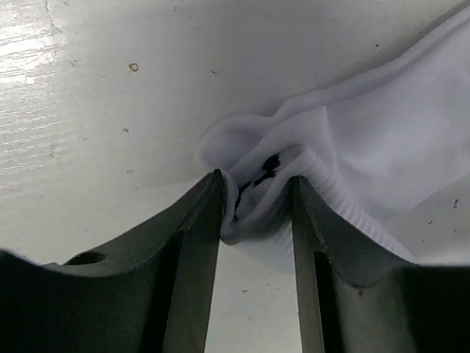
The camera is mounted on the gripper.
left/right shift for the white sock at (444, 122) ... 78 mm right.
